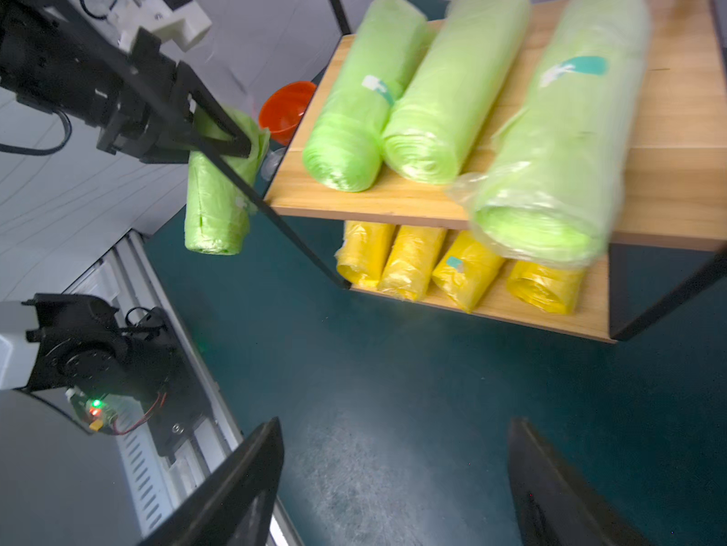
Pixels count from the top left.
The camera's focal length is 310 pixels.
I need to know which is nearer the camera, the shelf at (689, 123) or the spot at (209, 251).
Between the shelf at (689, 123) and the spot at (209, 251), the lens is nearest to the shelf at (689, 123).
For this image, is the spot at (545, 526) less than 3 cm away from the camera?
No.
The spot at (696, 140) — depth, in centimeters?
The distance from the camera to the spot at (696, 140) is 14.8 cm.
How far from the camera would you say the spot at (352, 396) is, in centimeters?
The camera is separated from the spot at (352, 396) by 33.8 cm.
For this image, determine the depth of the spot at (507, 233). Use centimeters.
The spot at (507, 233) sits 15.2 cm from the camera.
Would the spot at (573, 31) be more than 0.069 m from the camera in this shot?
Yes.
